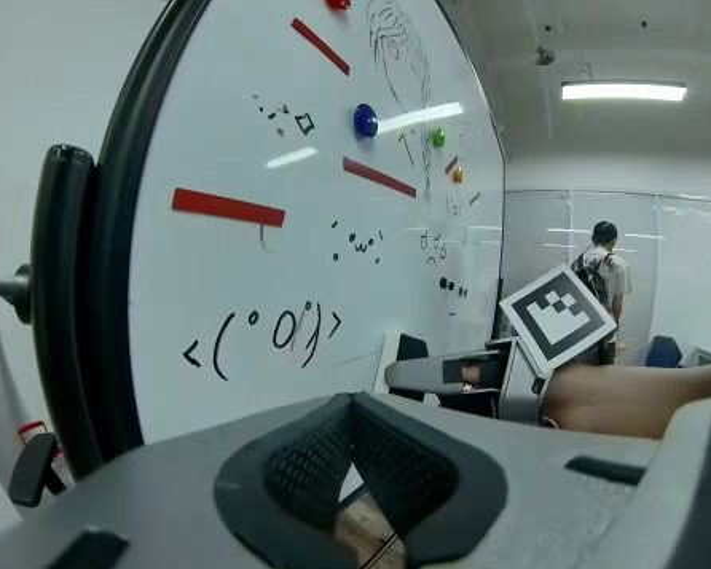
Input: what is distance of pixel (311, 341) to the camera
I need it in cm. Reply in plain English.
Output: Looks like 17.5 cm.
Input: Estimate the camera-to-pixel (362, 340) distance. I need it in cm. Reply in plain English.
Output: I'd say 22.6 cm.
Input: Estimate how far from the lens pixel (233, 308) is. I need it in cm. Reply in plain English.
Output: About 12.5 cm.
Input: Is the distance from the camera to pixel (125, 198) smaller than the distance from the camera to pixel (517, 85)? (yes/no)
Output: Yes.
